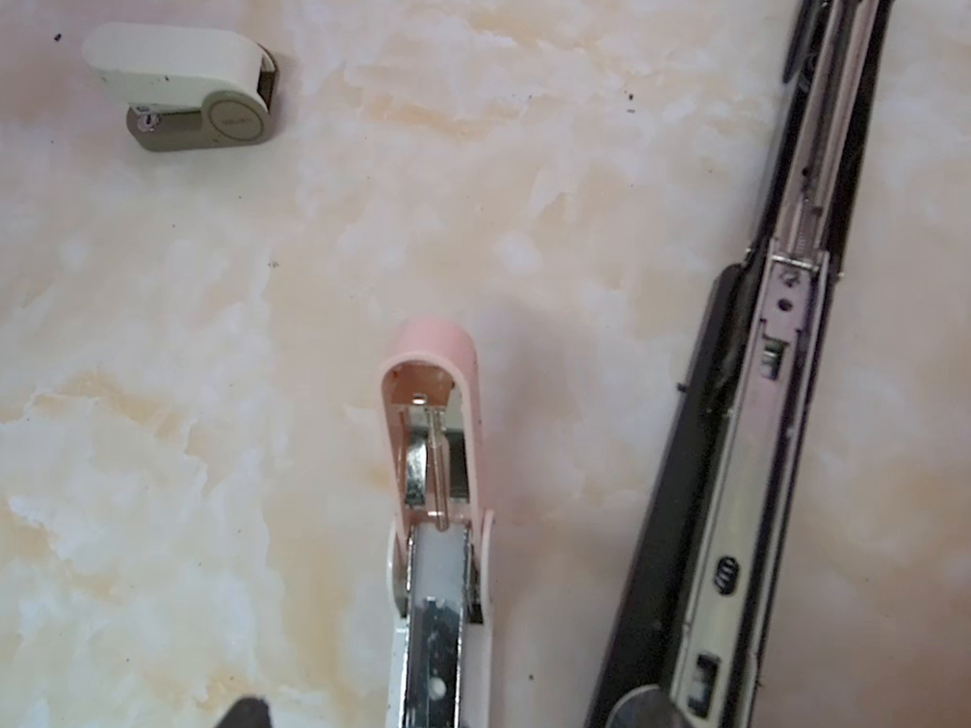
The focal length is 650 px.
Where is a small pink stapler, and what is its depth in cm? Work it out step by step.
Position in the image: (433, 547)
Edges: (388, 555), (489, 554)
Size in the image = √((489 − 388)² + (555 − 554)²) = 101 px
Actual size ≈ 2.8 cm
Distance from the camera = focal length × actual size ÷ size in the image = 650 × 2.8 ÷ 101 = 18.0 cm
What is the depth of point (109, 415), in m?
0.226
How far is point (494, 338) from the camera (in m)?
0.215
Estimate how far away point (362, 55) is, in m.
0.271
